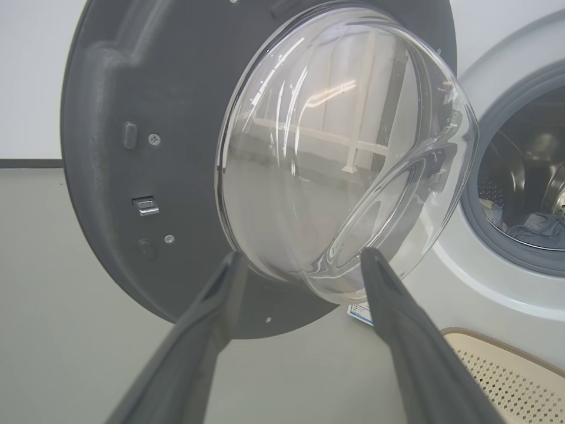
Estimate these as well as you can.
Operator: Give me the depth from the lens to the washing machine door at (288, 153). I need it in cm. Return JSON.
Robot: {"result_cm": 21.7}
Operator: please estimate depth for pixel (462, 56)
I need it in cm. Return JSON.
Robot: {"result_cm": 37.1}
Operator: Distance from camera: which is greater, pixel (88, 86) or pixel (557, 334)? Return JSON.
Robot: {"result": "pixel (557, 334)"}
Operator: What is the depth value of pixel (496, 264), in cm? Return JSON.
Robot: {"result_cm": 46.5}
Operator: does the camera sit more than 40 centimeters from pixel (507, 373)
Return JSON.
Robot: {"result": true}
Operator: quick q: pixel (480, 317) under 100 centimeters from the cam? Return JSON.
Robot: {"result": true}
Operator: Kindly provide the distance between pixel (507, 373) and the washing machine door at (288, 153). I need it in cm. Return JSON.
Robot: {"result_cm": 60.2}
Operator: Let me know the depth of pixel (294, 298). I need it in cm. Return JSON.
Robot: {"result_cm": 36.0}
